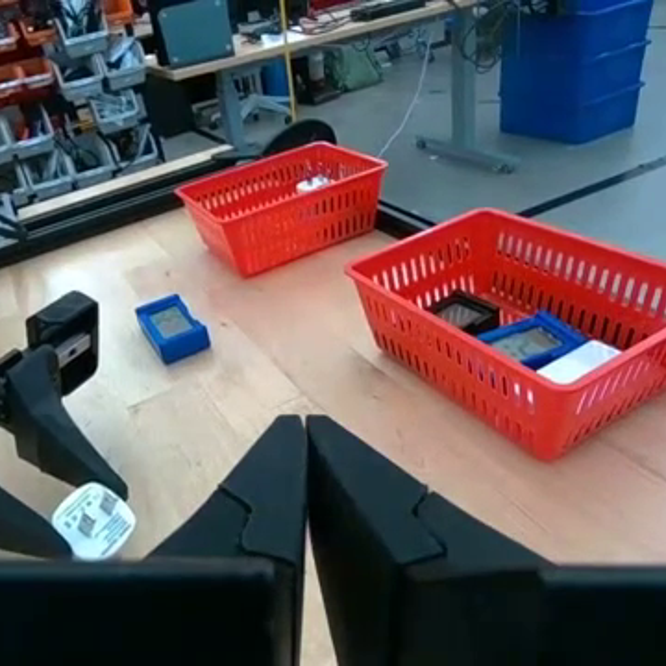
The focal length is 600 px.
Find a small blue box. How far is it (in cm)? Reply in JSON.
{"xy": [176, 333], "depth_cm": 40.3}
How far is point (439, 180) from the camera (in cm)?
271.2
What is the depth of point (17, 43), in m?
2.113
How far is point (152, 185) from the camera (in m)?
0.685
